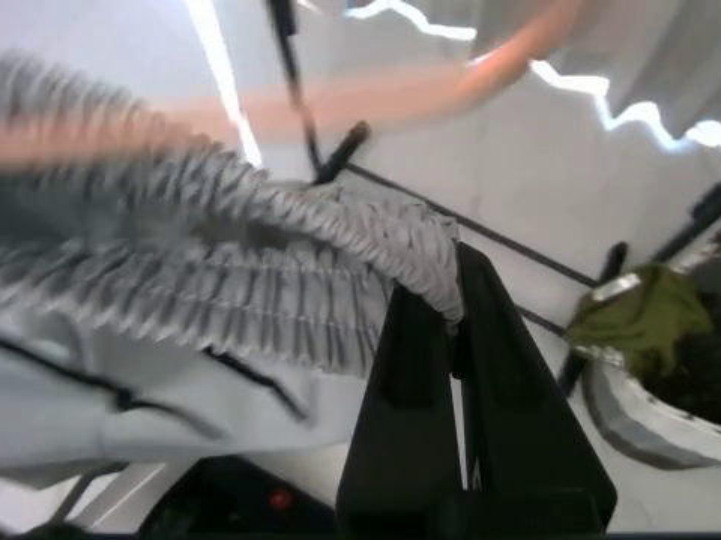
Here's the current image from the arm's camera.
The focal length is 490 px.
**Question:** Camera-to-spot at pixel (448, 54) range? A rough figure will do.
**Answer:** 1.38 m.

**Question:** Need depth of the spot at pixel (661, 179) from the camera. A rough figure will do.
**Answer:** Somewhere near 1.17 m.

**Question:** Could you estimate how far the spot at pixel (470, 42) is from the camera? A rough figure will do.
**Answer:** Somewhere near 1.36 m.

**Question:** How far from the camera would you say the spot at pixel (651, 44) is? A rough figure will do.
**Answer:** Roughly 1.04 m from the viewpoint.

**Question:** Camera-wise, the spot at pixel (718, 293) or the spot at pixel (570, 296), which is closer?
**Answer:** The spot at pixel (718, 293) is nearer the lens.

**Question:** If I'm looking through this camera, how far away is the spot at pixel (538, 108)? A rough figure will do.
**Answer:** Somewhere near 1.28 m.

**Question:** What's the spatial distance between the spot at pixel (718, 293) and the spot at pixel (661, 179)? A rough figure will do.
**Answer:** That's roughly 0.41 m.

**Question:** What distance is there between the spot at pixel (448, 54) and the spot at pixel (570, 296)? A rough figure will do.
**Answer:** Roughly 0.78 m.

